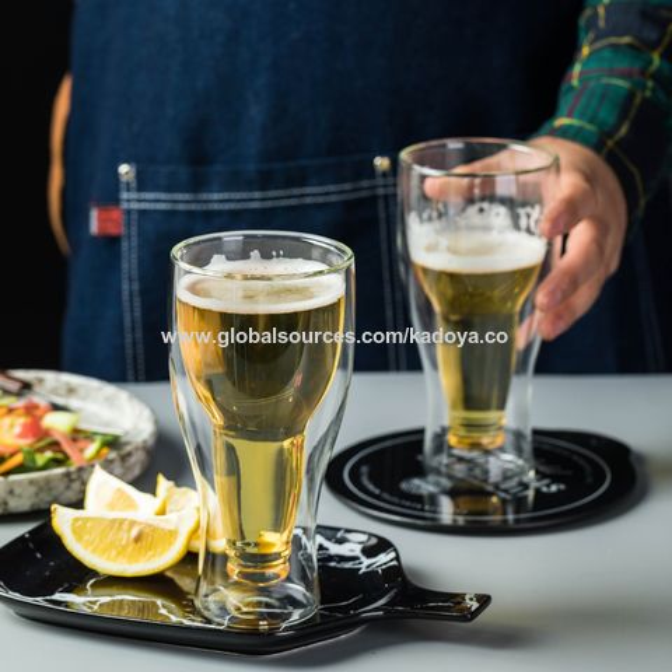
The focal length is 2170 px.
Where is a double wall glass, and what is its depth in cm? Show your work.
Location: (261, 410)
Edge pixels: (255, 629), (263, 231)
Size in the image = sqrt((263 - 255)**2 + (629 - 231)**2) = 398 px
Physical size ~ 17.1 cm
Depth = focal length * physical size / size in the image = 2170 * 17.1 / 398 = 93.2 cm
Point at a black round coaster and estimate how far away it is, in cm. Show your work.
Location: (478, 506)
Edge pixels: (329, 486), (643, 483)
Size in the image = sqrt((643 - 329)**2 + (486 - 483)**2) = 314 px
Physical size ~ 15.5 cm
Depth = focal length * physical size / size in the image = 2170 * 15.5 / 314 = 107.1 cm
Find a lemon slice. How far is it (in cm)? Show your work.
Location: (125, 539)
Edge pixels: (55, 531), (188, 543)
Size in the image = sqrt((188 - 55)**2 + (543 - 531)**2) = 134 px
Physical size ~ 6.0 cm
Depth = focal length * physical size / size in the image = 2170 * 6.0 / 134 = 97.2 cm
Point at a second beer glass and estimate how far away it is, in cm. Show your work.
Location: (475, 298)
Edge pixels: (472, 139), (483, 483)
Size in the image = sqrt((483 - 472)**2 + (483 - 139)**2) = 344 px
Physical size ~ 17.3 cm
Depth = focal length * physical size / size in the image = 2170 * 17.3 / 344 = 109.1 cm
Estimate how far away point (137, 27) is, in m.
1.44
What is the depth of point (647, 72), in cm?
133.9
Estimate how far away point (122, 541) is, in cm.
97.2
